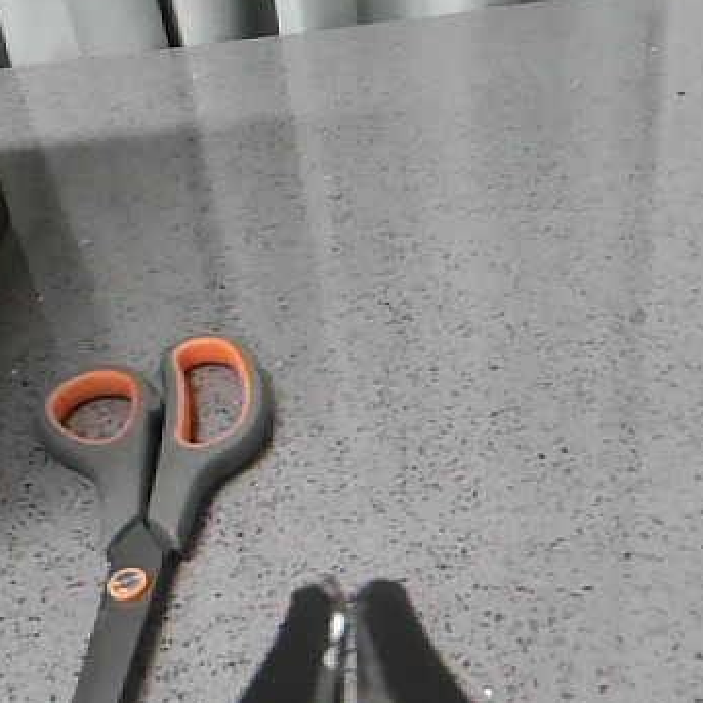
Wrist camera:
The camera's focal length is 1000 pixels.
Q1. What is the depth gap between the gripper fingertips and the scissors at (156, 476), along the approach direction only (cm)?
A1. 17.3 cm

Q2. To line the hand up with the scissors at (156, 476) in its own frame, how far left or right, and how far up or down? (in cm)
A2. 5.5 cm to the left and 6.1 cm down

